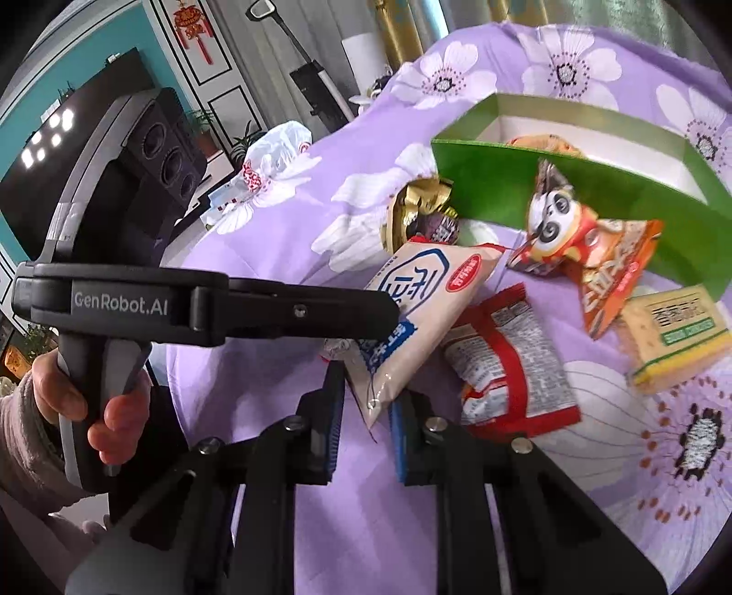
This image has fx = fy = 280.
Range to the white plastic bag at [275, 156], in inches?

About 28.5 in

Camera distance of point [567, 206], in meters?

About 0.117 m

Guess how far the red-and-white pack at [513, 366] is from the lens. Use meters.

About 0.111 m

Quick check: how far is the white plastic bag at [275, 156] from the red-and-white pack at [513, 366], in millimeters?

About 834 mm

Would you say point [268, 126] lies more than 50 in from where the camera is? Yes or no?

Yes

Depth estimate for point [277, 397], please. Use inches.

About 6.2 in

